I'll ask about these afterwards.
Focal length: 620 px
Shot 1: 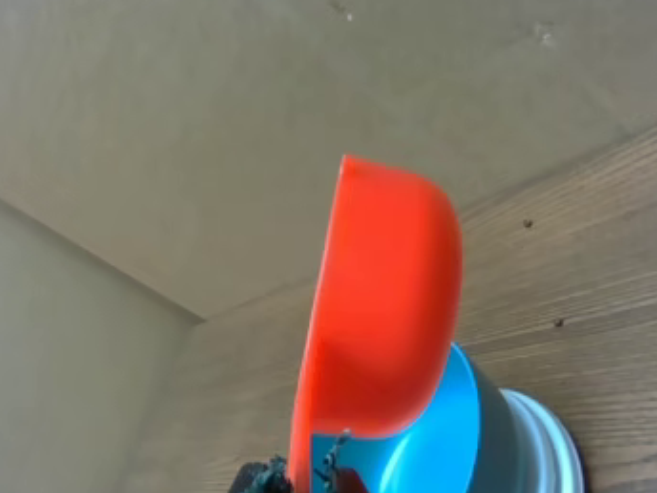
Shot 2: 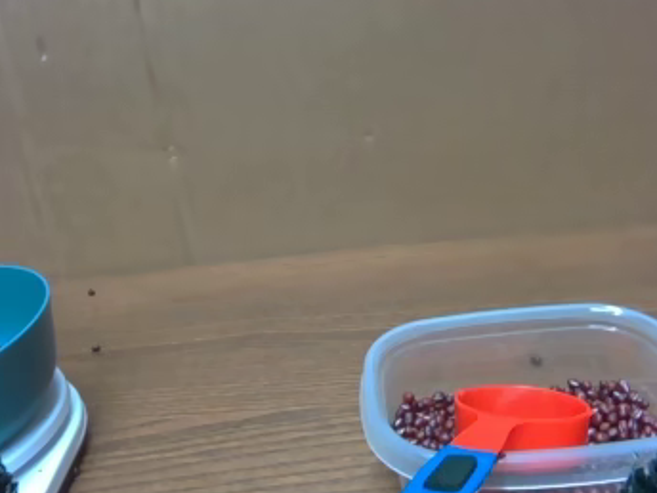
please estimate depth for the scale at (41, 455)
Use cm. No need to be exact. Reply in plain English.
The estimated depth of the scale at (41, 455) from the camera is 35 cm.
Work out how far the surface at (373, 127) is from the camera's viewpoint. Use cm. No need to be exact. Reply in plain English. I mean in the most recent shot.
The distance between the lens and the surface at (373, 127) is 59 cm.
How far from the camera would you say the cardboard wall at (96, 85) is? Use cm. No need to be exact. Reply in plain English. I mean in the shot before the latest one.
The cardboard wall at (96, 85) lies at roughly 63 cm from the camera.
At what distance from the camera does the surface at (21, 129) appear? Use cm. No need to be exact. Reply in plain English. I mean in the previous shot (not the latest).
The distance from the camera to the surface at (21, 129) comes out to 74 cm.
